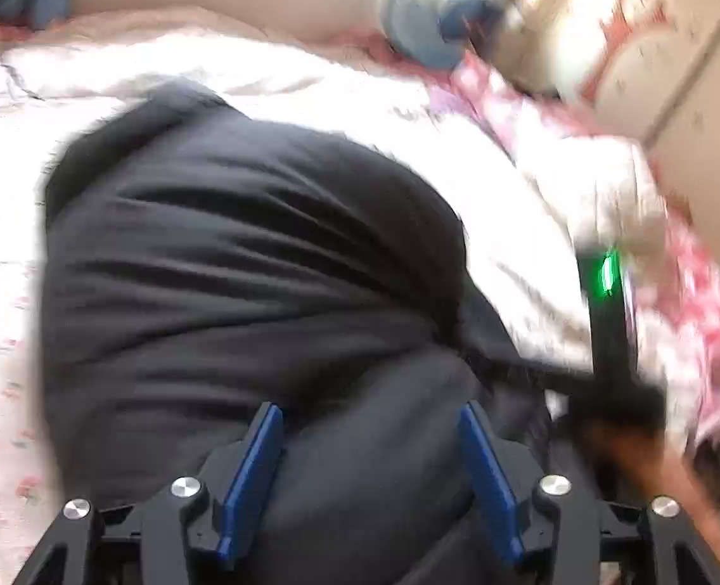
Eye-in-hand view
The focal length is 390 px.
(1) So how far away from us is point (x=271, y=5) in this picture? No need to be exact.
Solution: 90 centimeters, roughly.
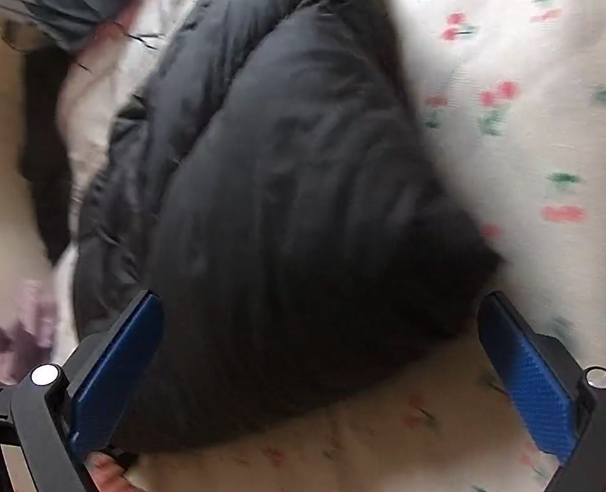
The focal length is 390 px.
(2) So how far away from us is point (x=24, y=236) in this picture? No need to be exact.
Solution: 116 centimeters, roughly.
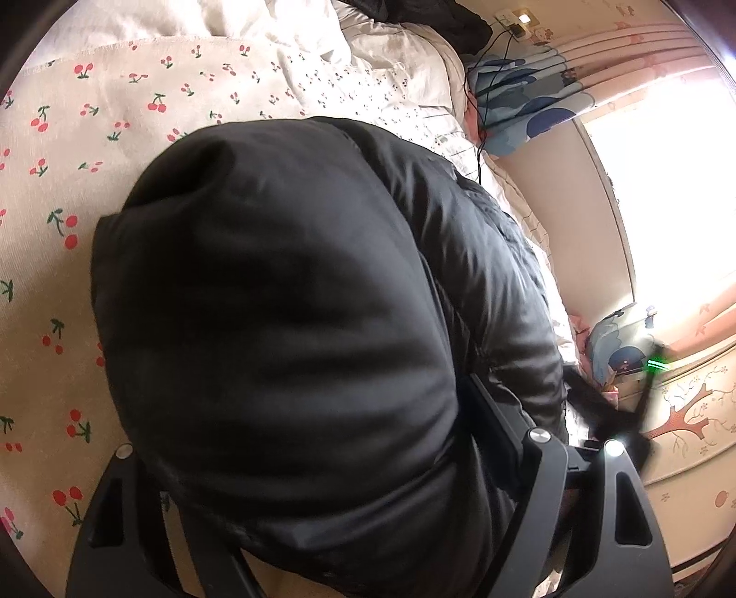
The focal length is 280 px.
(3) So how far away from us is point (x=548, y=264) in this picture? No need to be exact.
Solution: 83 centimeters, roughly.
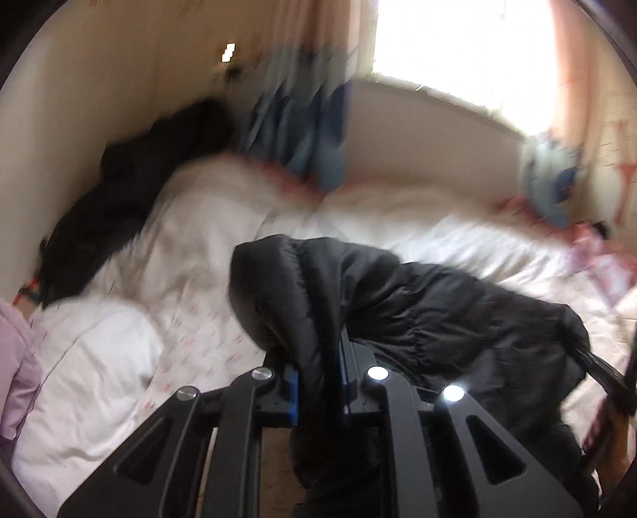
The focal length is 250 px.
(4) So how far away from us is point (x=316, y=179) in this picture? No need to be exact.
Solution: 80 centimeters, roughly.
